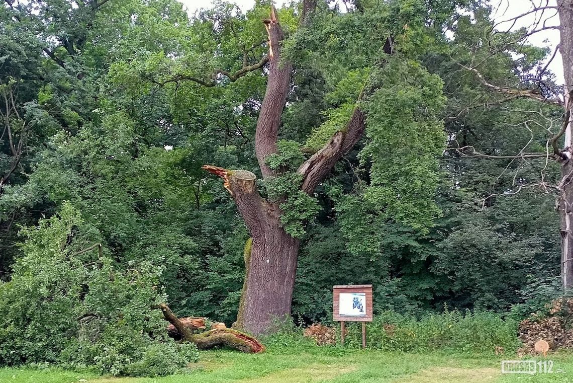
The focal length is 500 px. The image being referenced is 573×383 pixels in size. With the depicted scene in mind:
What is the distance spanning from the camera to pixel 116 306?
8.01 m

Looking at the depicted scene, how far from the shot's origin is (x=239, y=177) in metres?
11.0

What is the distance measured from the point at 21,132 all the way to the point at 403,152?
459 inches

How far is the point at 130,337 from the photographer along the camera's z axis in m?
7.68

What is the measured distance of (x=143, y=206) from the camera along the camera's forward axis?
14.8 meters

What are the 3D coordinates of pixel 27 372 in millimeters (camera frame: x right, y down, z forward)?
(-3603, 2516, 6977)

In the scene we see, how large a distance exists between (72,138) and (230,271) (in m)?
5.44

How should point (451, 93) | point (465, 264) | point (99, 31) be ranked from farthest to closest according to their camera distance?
1. point (99, 31)
2. point (451, 93)
3. point (465, 264)

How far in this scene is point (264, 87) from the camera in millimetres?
15289

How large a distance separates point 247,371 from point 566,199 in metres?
7.21

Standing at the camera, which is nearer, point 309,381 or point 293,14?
point 309,381

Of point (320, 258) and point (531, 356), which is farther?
point (320, 258)

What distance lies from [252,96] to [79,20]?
7446 millimetres

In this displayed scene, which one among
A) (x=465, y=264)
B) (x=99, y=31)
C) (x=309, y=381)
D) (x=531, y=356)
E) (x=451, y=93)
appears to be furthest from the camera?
(x=99, y=31)

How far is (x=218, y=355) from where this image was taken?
8812mm

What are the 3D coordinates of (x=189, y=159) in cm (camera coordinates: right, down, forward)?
(-314, -102, 1620)

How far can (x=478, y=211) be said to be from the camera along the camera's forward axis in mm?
13406

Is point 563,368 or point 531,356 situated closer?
point 563,368

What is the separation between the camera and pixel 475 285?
13.1 m

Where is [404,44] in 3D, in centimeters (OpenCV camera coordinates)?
(252, -312, 1066)

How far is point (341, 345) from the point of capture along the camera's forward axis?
9578mm

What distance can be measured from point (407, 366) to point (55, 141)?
10.2 meters

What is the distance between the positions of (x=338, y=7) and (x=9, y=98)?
10.4m
